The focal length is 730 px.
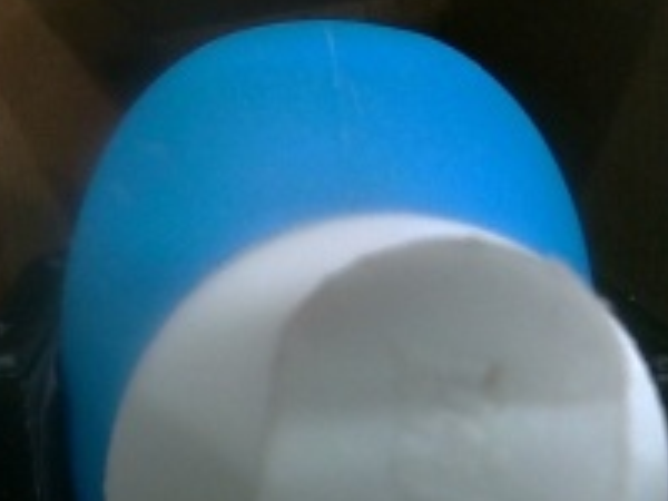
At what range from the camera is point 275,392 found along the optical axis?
57 mm

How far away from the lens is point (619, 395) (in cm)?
6.3

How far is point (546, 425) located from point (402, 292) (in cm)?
1.6

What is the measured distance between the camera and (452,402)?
0.196 ft

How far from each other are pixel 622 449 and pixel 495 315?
15 mm

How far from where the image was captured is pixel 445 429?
5.9 centimetres

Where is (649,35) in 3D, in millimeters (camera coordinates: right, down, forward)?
(44, -30, 108)

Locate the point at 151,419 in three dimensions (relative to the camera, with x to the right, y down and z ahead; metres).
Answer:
(-0.015, 0.014, 0.059)

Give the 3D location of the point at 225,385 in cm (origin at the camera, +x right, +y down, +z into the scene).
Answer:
(-0.9, 1.1, 5.8)

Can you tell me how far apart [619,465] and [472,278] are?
2.0 cm

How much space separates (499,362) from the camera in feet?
0.199

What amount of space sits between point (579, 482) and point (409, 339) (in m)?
0.018

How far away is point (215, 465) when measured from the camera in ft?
0.189

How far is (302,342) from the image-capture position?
0.189ft

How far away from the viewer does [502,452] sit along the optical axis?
0.198 feet

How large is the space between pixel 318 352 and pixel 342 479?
0.010 meters

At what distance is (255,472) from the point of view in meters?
0.057
